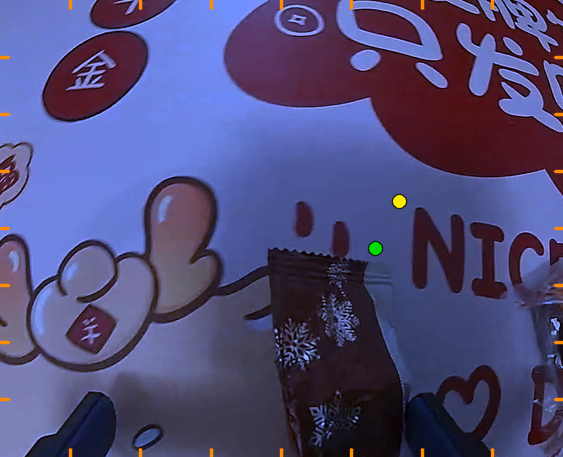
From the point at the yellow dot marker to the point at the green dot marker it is 2.2 centimetres.
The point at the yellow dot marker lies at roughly 13.7 centimetres from the camera.
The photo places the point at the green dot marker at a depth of 13.0 centimetres.
